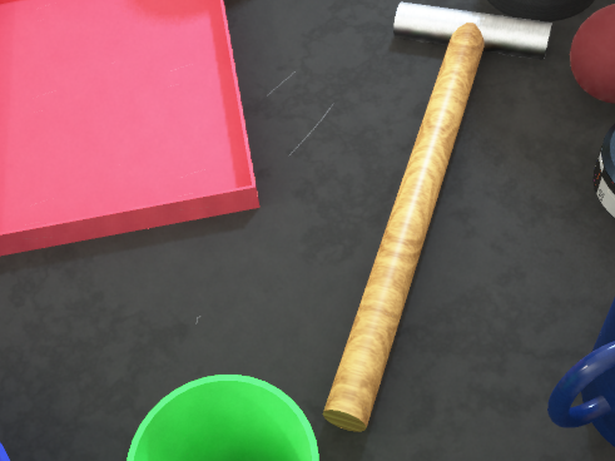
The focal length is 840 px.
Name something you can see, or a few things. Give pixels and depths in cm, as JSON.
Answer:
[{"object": "tray", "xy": [99, 105], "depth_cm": 63.4}, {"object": "hammer", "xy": [420, 189], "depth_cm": 53.7}]

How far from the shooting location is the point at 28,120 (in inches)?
24.86

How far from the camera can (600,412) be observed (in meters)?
0.442

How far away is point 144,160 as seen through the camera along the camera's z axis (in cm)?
59.9

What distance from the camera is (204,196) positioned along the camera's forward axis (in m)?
0.551

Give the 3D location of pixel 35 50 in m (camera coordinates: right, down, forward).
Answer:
(-0.223, -0.148, 0.677)

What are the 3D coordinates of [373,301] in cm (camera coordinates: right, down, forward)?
(3.8, 4.1, 49.4)

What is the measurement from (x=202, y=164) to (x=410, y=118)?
0.497 feet

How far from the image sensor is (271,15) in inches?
26.82

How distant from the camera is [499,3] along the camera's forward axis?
65.7 centimetres

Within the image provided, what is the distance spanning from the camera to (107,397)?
498 millimetres

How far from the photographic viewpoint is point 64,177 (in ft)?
1.956
